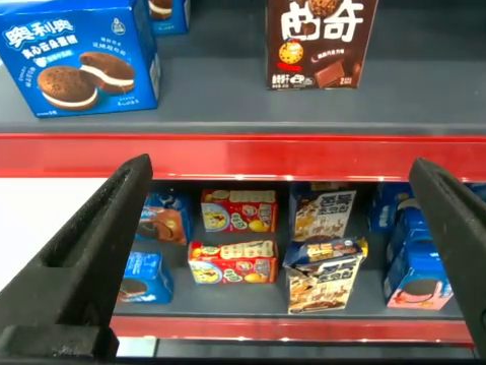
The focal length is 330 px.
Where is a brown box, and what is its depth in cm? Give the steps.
Pixel: (321, 45)
Endpoints: (267, 44), (367, 44)
Apparent span = 367 − 267 = 100 px
Physical span ≈ 9.1 cm
Depth = focal length × physical span ÷ apparent span = 330 × 9.1 ÷ 100 = 30.0 cm
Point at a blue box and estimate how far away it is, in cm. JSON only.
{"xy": [72, 55], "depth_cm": 26.5}
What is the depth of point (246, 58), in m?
0.38
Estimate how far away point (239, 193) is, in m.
0.65
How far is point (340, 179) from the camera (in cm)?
30.4
